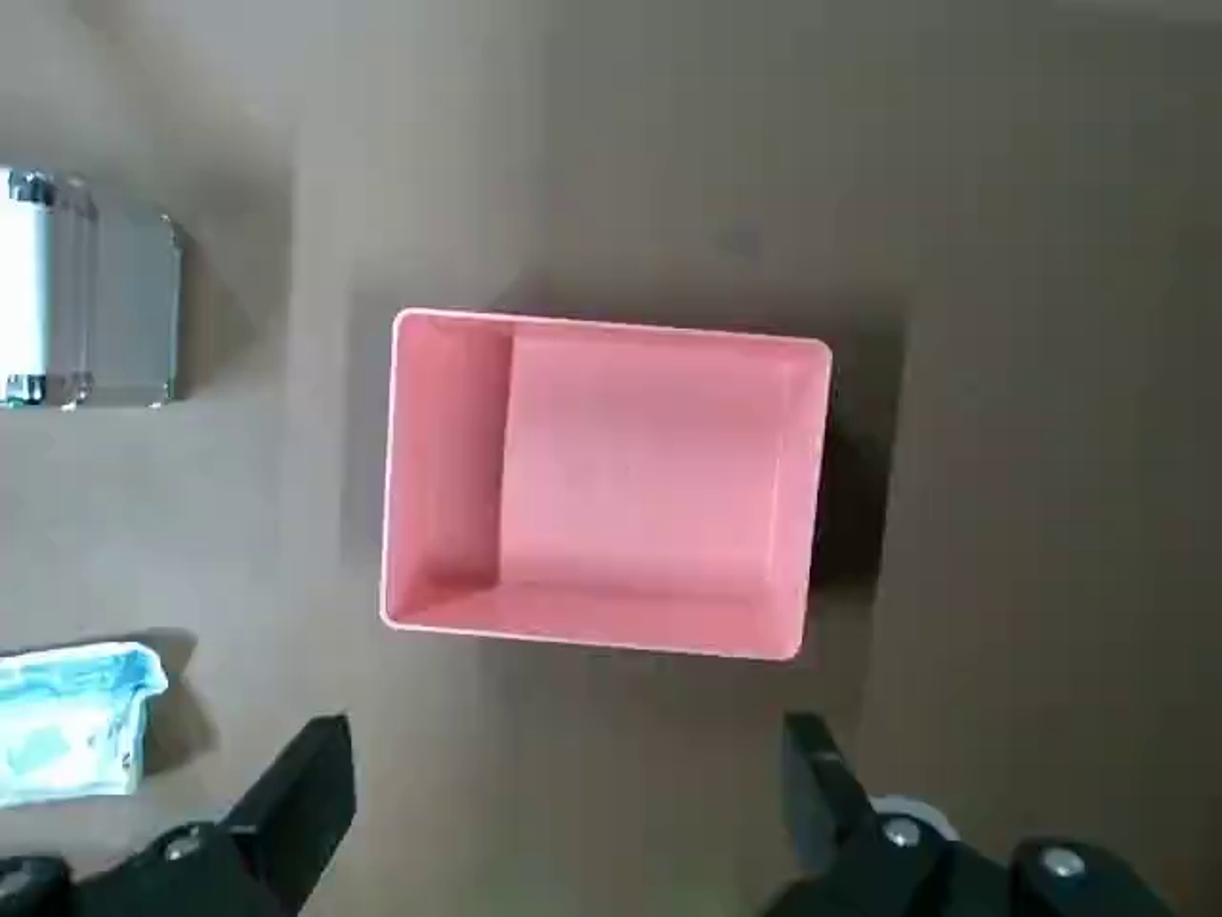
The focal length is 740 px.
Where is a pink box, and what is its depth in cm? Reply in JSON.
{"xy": [631, 480], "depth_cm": 64.0}
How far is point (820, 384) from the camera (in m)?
0.552
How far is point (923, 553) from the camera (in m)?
0.647
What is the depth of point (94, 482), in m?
0.658
